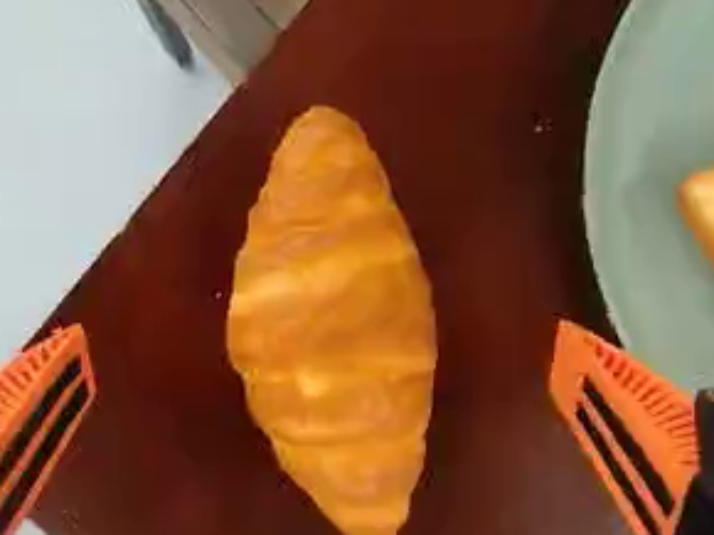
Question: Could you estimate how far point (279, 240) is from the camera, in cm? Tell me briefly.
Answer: Point (279, 240) is at a depth of 18.7 cm.

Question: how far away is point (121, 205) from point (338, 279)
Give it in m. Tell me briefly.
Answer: The distance separating point (338, 279) and point (121, 205) is roughly 0.831 m.

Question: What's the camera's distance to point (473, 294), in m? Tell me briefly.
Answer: The camera sees point (473, 294) at a depth of 0.226 m.

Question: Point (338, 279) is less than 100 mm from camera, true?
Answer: no

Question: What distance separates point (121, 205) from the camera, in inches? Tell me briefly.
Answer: Measured from the camera, point (121, 205) is 36.0 in away.

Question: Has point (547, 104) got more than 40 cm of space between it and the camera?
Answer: no

